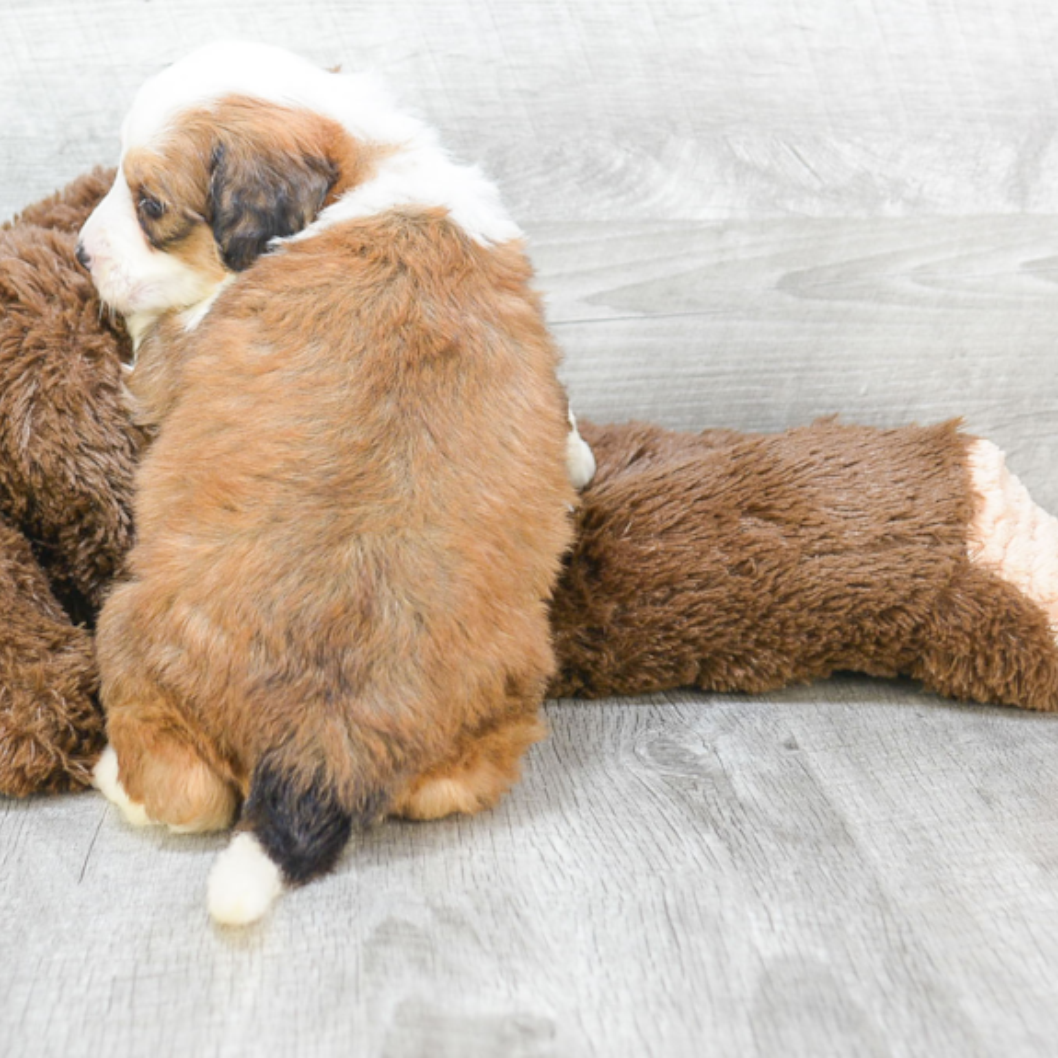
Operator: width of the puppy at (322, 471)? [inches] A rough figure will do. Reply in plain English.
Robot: The real width of the puppy at (322, 471) is roughly 5 inches.
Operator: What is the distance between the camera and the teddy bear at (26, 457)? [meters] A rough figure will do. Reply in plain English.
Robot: From the lens, the teddy bear at (26, 457) is about 0.63 meters away.
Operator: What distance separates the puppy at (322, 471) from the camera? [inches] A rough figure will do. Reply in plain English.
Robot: Seen from the camera, the puppy at (322, 471) lies at a depth of 22 inches.
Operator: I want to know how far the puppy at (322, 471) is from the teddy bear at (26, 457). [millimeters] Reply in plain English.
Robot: Measured in 3D, the distance from the puppy at (322, 471) to the teddy bear at (26, 457) is 121 millimeters.
